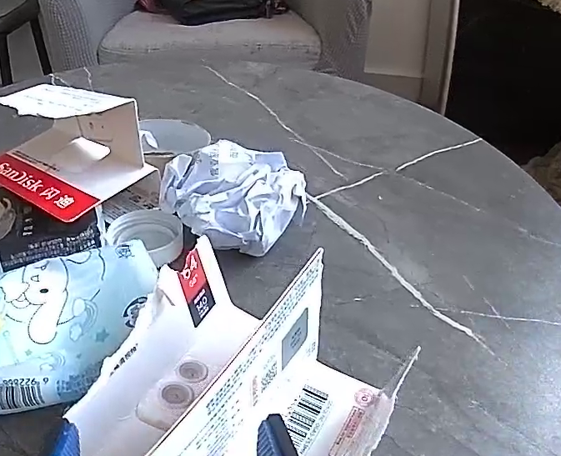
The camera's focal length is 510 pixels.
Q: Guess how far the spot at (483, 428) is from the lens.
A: About 0.147 metres.
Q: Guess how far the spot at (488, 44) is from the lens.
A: About 1.359 metres.
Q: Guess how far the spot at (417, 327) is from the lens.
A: About 0.181 metres.
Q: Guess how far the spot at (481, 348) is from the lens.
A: About 0.174 metres.
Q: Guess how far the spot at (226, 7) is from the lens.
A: About 1.154 metres.
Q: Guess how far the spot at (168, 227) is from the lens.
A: About 0.208 metres.
